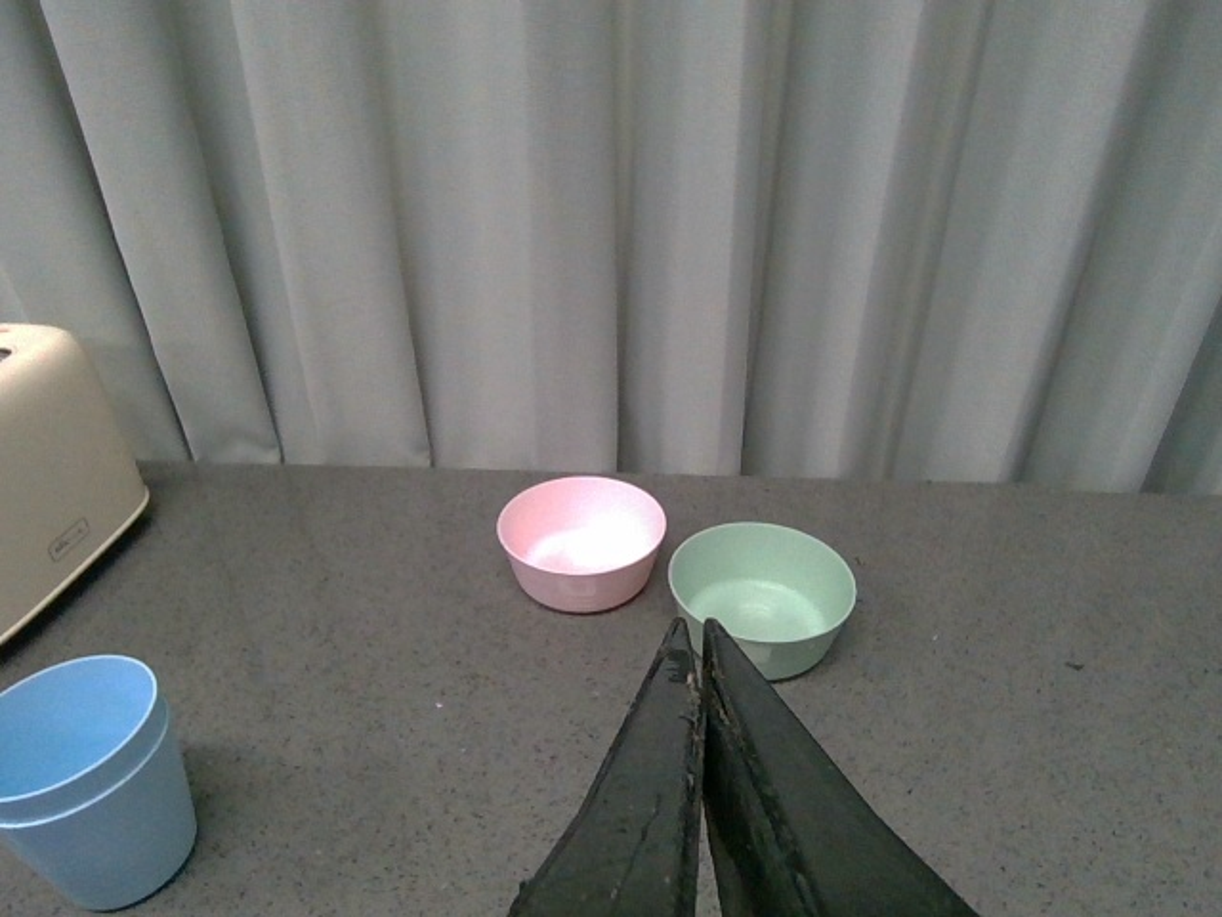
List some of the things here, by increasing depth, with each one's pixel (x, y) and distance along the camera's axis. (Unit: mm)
1. light blue cup: [94, 793], 308 mm
2. green bowl: [783, 595], 533 mm
3. cream toaster: [71, 484], 541 mm
4. pink bowl: [583, 543], 592 mm
5. gray curtain: [902, 239], 603 mm

